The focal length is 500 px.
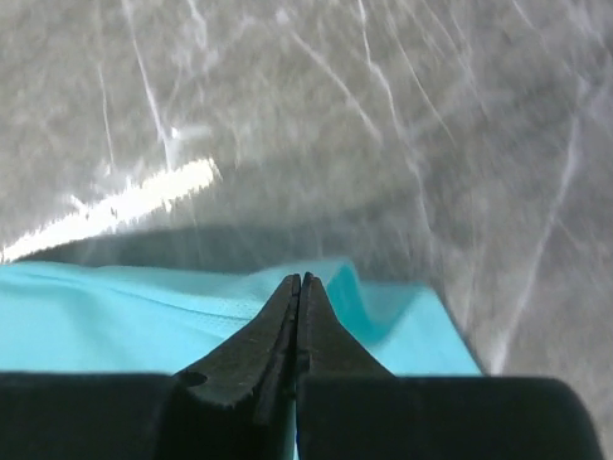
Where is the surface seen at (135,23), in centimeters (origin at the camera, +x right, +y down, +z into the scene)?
(-7.1, -8.5, 20.5)

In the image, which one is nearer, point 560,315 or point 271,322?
point 271,322

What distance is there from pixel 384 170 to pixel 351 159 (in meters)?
0.01

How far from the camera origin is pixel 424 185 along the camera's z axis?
0.21 meters

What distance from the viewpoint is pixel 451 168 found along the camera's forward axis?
0.21 meters

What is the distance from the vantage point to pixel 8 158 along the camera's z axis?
0.22 meters

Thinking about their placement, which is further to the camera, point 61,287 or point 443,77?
point 61,287

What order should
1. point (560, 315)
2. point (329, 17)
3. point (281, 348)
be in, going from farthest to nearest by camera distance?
point (560, 315) > point (329, 17) > point (281, 348)

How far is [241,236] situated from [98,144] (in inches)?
2.89

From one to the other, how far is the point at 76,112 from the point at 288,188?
0.10 m

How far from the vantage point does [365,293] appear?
0.729 feet

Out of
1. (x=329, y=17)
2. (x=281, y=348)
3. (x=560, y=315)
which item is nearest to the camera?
(x=281, y=348)

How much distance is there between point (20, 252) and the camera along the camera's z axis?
0.758 feet

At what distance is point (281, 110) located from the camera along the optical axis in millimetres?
208

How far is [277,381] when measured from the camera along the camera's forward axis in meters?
0.07

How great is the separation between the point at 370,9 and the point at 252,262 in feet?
0.39

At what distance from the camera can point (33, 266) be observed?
23.0 cm

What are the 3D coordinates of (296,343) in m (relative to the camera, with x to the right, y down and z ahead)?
(-0.002, 0.022, 0.095)

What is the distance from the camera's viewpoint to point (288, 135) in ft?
0.69

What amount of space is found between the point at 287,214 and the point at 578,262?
0.13 metres

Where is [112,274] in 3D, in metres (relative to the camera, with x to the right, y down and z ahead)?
(-0.089, 0.020, 0.228)

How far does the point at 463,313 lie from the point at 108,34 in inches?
7.67

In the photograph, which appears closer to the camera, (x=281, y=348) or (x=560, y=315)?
(x=281, y=348)
